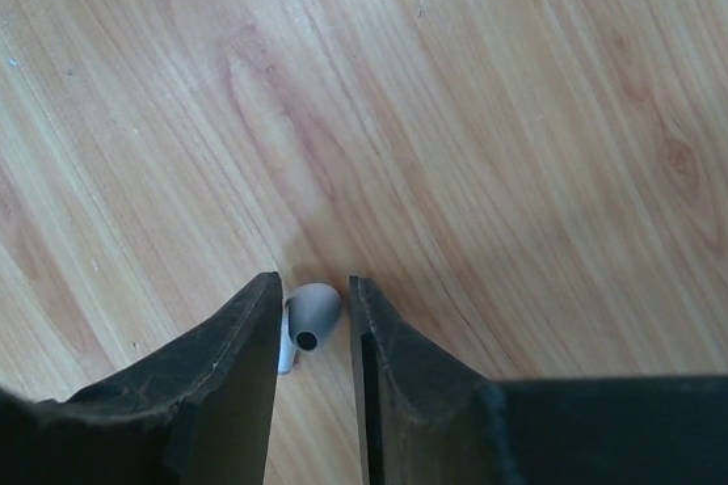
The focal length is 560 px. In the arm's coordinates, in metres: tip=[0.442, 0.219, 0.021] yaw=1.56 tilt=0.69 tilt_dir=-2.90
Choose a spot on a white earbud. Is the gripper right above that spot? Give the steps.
White earbud: at (311, 307)
Spot straight below the gripper: (316, 290)
Gap right in the picture ~ 0.000 m
Gap up in the picture ~ -0.003 m
Picture right, in the arm's axes = (cos(yaw), sin(yaw)) = (cos(1.56), sin(1.56)) = (0.011, 1.000)
Picture up, in the arm's axes = (-sin(yaw), cos(yaw)) = (-1.000, 0.011)
Move = gap right * picture right + gap up * picture up = 0.000 * (0.011, 1.000) + (-0.003) * (-1.000, 0.011) = (0.003, 0.000) m
New position = tip + move = (0.442, 0.219) + (0.003, 0.000) = (0.445, 0.219) m
Distance to move = sqrt(0.003**2 + 0.000**2) = 0.003 m
Lined up (within 0.02 m)? 0.003 < 0.02, so yes
